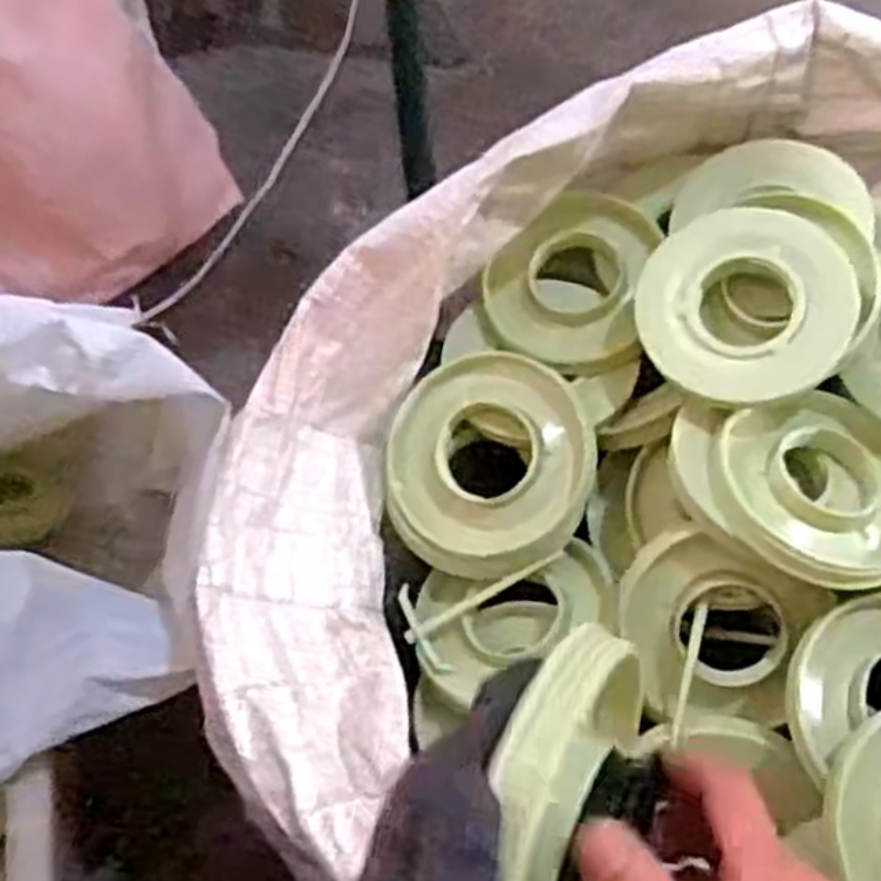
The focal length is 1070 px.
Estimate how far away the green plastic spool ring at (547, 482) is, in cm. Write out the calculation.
Endpoints: (489, 352), (489, 581)
True size: about 14.8 cm
Size in the image = 581 - 352 = 229 px
Distance = focal length * true size / size in the image = 1070 * 14.8 / 229 = 69.2 cm
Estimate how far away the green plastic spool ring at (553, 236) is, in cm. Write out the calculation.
Endpoints: (578, 192), (578, 374)
True size: about 12.2 cm
Size in the image = 374 - 192 = 182 px
Distance = focal length * true size / size in the image = 1070 * 12.2 / 182 = 71.7 cm
